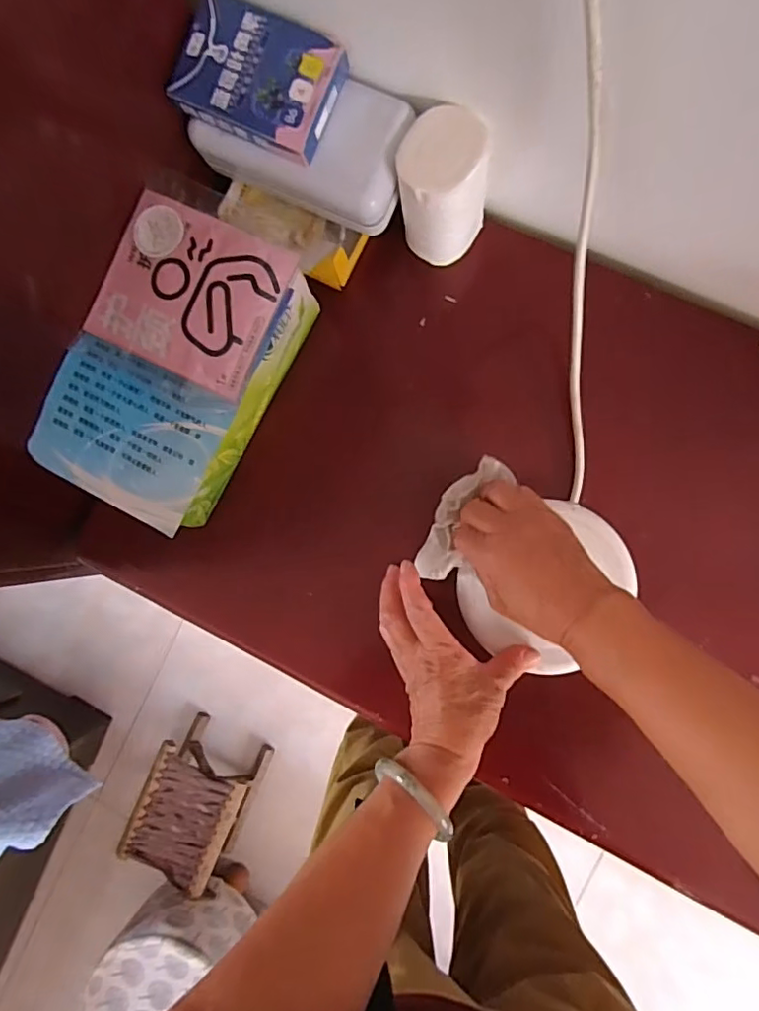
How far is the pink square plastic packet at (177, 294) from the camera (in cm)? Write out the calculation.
Edge pixels: (111, 261), (266, 332)
Actual size ~ 12.8 cm
Size in the image = sqrt((266 - 111)**2 + (332 - 261)**2) = 170 px
Focal length ~ 560 px
Depth = focal length * actual size / size in the image = 560 * 12.8 / 170 = 42.2 cm
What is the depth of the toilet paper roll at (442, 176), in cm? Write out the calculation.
Edge pixels: (442, 105), (442, 267)
Actual size ~ 12.9 cm
Size in the image = 267 - 105 = 162 px
Depth = focal length * actual size / size in the image = 560 * 12.9 / 162 = 44.6 cm
